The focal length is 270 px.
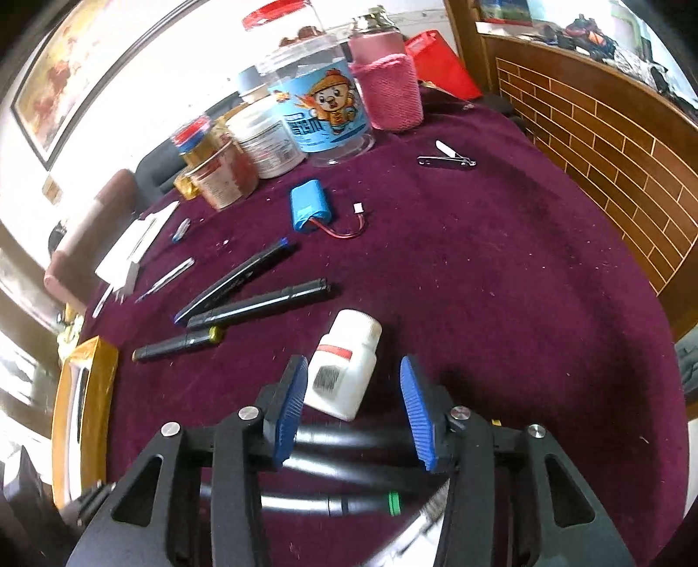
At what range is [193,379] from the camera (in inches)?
7.94

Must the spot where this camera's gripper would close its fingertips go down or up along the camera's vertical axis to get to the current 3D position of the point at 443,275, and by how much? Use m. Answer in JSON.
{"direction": "up", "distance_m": 0.051}

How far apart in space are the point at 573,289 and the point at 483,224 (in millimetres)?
87

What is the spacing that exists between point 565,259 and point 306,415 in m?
0.209

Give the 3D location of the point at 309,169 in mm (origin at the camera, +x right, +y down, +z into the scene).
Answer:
(-54, -166, 323)

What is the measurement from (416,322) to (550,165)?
213mm

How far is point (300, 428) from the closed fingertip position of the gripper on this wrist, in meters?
0.050

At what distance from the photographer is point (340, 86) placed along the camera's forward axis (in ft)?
0.753

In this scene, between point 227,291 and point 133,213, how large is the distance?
172.7 cm

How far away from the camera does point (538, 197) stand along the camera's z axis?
17.7 cm

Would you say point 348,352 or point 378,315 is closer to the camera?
point 348,352

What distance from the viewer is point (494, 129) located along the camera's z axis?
0.777 feet

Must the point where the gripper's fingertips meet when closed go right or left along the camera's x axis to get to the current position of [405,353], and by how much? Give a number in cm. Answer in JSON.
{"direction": "right", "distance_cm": 3.2}

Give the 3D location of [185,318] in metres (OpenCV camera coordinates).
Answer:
(-0.169, 0.023, 0.236)

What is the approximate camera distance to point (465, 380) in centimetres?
13.9

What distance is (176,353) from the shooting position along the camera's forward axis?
223 millimetres

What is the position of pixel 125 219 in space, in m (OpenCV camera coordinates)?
(-1.423, -0.485, 1.198)

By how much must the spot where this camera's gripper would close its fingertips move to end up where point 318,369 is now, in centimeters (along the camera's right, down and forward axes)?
(-1.8, 0.2, 0.7)

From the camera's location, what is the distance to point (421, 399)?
0.275 feet

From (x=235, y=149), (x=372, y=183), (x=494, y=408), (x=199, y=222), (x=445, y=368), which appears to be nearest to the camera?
(x=494, y=408)

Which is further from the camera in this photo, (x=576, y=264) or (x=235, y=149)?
(x=235, y=149)

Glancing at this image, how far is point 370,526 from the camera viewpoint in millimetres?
107

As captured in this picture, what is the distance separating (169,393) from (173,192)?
572 mm

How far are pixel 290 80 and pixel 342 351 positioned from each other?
0.280 meters

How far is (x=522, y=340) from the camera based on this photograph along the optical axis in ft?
0.448

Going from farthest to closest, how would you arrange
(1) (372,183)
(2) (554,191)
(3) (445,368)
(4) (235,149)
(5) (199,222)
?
(5) (199,222)
(4) (235,149)
(1) (372,183)
(2) (554,191)
(3) (445,368)

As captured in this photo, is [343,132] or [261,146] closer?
[343,132]
